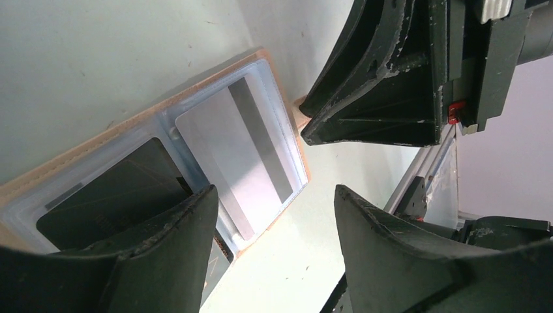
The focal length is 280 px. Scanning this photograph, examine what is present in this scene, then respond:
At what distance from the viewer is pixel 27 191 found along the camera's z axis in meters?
0.095

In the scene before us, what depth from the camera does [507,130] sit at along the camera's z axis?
497 millimetres

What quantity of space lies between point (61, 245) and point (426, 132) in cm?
17.3

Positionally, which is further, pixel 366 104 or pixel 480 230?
pixel 480 230

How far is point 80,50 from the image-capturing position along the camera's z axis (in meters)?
0.108

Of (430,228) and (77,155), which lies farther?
(430,228)

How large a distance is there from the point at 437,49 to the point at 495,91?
0.039 metres

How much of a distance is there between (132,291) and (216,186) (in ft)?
0.285

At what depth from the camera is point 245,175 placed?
16.2cm

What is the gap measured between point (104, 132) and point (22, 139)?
26mm

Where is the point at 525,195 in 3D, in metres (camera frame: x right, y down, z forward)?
(0.481, 0.074, 0.539)

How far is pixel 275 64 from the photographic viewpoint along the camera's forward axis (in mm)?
183

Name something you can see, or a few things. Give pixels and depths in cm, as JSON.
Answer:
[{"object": "grey striped card", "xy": [241, 150], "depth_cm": 15.9}, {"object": "black card", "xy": [117, 189], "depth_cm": 11.1}]

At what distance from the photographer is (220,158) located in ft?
0.488

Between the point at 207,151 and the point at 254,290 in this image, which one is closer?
the point at 207,151

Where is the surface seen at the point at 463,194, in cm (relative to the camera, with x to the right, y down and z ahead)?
(41.5, 8.3, 62.2)

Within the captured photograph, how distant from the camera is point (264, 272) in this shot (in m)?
0.196

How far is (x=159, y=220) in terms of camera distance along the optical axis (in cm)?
9.5
